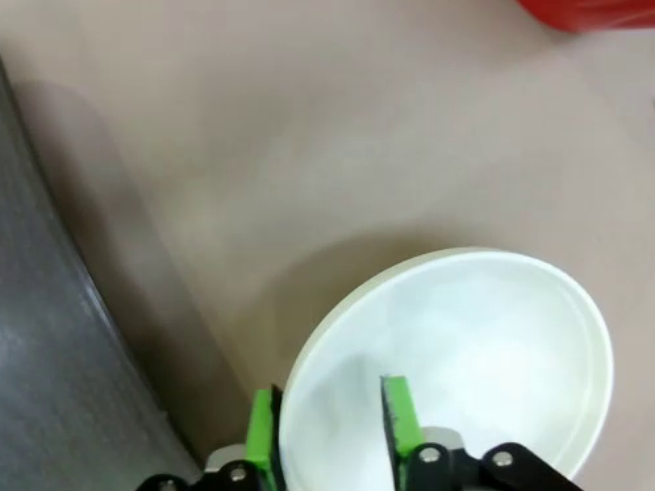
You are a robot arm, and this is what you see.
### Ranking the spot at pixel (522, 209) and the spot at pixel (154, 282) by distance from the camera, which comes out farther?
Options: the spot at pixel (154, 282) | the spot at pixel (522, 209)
the spot at pixel (522, 209)

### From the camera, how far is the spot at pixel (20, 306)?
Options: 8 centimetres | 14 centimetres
14 centimetres

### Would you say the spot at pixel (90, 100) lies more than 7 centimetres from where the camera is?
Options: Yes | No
Yes

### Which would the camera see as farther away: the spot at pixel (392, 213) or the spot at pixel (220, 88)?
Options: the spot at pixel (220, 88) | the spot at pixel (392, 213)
the spot at pixel (392, 213)

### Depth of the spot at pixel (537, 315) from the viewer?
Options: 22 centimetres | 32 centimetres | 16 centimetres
16 centimetres

